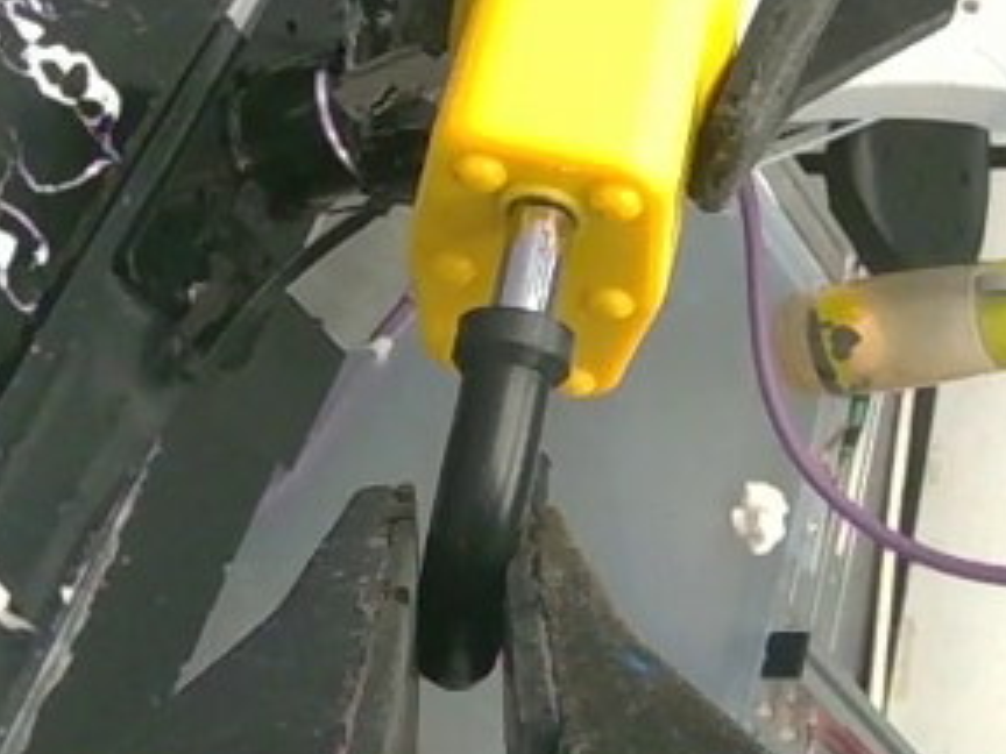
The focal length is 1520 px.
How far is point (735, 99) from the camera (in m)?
0.16
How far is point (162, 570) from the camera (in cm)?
56.7
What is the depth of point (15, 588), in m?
0.52
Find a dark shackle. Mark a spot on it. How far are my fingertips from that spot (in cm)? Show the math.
Where the fingertips would meet: pixel (458, 526), depth: about 14.9 cm
Dark shackle: pixel (480, 472), depth: about 12.8 cm
Forward = object depth - fingertip depth = 12.8 - 14.9 = -2.1 cm
Right of the fingertips: about 0.2 cm
Down from the fingertips: about -0.7 cm
Straight-line distance = sqrt(forward^2 + right^2 + down^2) = sqrt((-2.1)^2 + 0.2^2 + (-0.7)^2) = 2.2 cm
